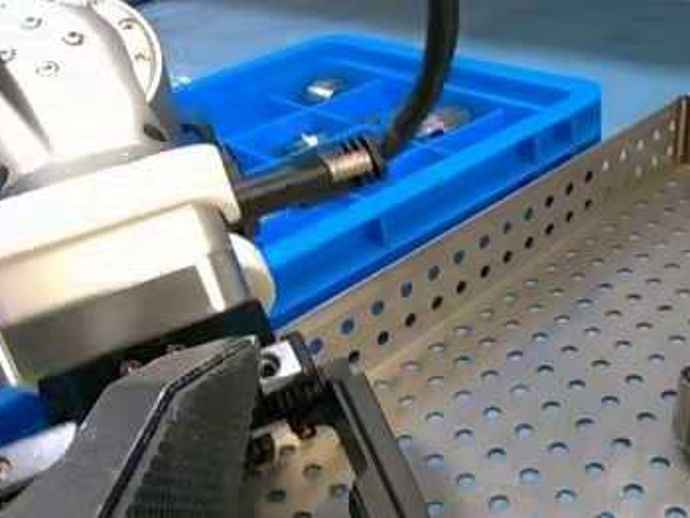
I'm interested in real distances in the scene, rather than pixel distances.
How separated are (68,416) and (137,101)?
0.252 feet

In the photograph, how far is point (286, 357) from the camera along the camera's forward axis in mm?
176

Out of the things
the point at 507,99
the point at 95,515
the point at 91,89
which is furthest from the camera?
the point at 507,99

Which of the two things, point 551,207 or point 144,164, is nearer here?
point 144,164

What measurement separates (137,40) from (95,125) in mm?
33

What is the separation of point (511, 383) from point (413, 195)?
0.266 feet

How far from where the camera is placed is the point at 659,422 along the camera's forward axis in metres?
0.249

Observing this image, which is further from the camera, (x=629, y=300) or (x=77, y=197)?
(x=629, y=300)

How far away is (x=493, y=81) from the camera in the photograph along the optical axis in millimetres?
422

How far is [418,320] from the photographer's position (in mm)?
308

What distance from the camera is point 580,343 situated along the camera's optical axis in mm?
293

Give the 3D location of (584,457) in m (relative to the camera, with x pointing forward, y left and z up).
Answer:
(0.242, -0.078, -0.065)

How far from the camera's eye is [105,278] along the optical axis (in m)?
0.130

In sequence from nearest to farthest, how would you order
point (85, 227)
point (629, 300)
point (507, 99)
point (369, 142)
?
point (85, 227)
point (369, 142)
point (629, 300)
point (507, 99)

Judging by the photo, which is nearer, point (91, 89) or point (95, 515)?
point (95, 515)

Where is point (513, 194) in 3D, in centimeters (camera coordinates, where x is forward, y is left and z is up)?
(34.0, -7.5, 2.9)

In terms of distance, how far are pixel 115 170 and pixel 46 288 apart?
2.3 centimetres

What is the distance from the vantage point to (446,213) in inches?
12.41

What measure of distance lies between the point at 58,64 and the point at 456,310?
7.30 inches

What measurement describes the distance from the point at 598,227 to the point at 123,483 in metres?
0.331

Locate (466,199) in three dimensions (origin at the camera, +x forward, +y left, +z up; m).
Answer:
(0.321, -0.051, 0.024)

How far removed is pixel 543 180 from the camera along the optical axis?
335 mm

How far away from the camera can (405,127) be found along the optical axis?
0.525 feet
